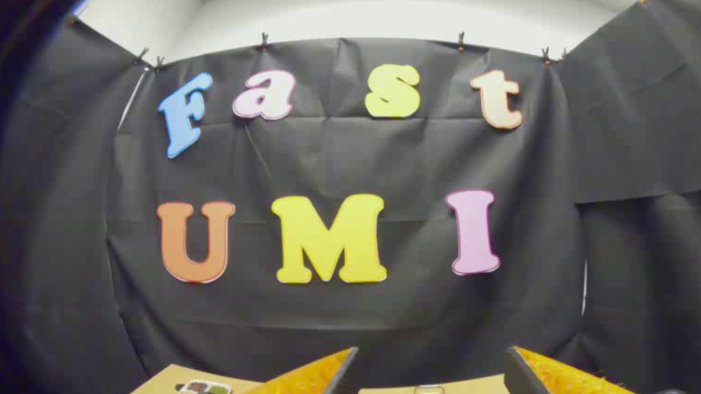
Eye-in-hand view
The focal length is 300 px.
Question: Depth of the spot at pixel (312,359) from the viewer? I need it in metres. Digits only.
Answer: 0.835

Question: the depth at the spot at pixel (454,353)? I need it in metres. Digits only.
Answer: 0.823

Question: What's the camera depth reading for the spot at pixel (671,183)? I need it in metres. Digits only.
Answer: 0.437

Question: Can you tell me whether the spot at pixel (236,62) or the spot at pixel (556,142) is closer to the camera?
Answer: spot at pixel (556,142)

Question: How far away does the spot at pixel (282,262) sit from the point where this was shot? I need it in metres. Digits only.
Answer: 0.923

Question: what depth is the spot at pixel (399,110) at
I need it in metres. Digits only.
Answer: 0.992

